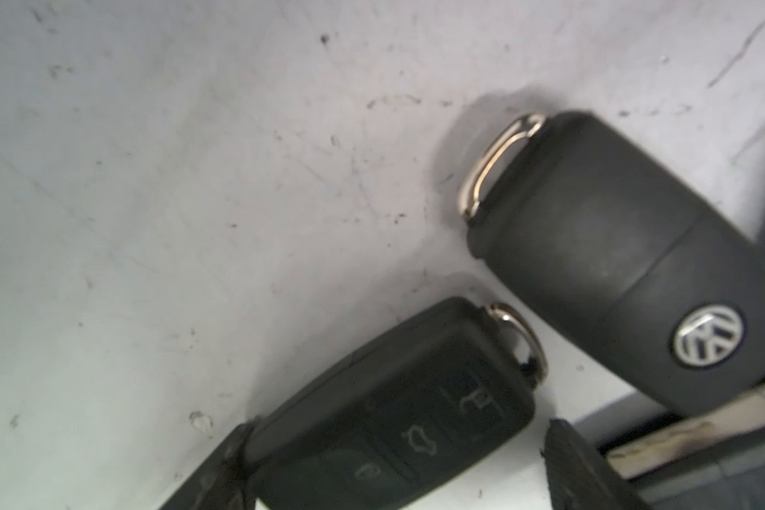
Between the round logo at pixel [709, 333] and the image centre, which has the larger pixel x-coordinate, the object or the centre?
Answer:
The object.
Going sideways from the right border of the picture to the black car key at pixel [423, 400], would the path cross the round logo's horizontal position?
Answer:
Yes.
